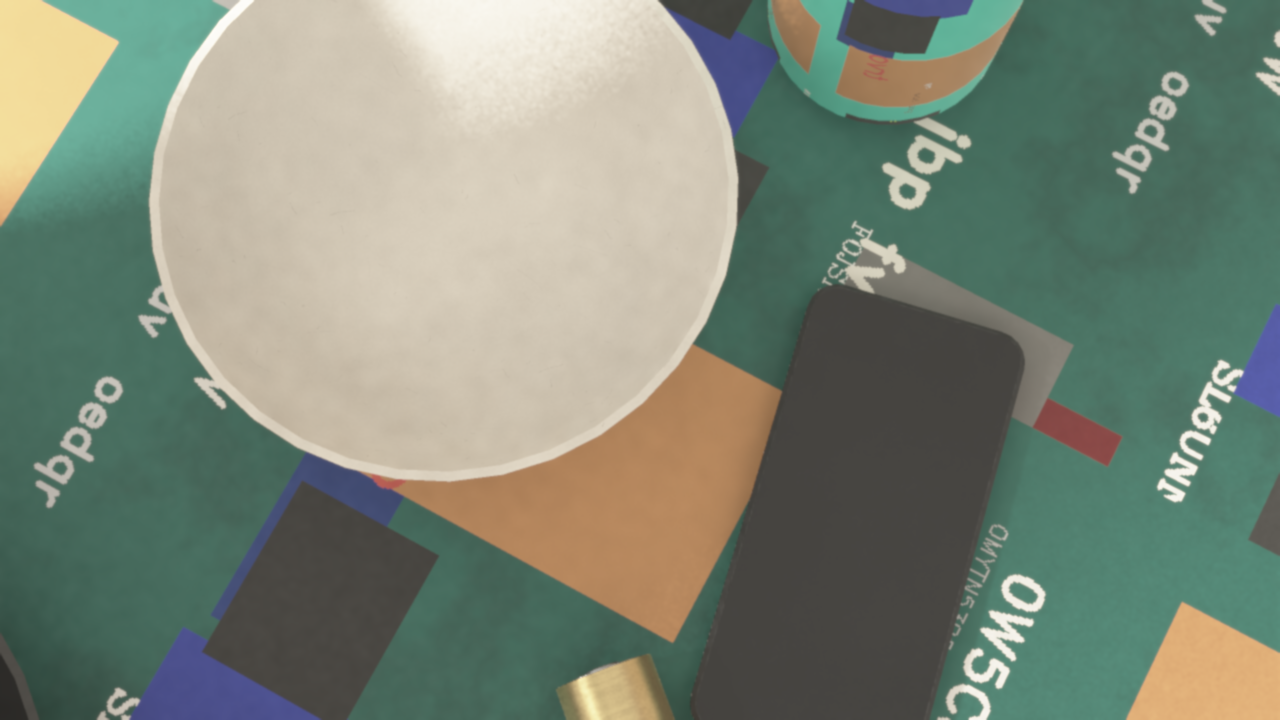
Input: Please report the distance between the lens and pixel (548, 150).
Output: 626 mm
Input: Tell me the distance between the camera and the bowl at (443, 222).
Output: 623 mm
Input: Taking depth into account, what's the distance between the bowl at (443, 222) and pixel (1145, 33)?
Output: 264 mm
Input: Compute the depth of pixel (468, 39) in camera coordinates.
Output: 617 mm
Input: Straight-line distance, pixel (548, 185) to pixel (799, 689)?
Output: 196 mm
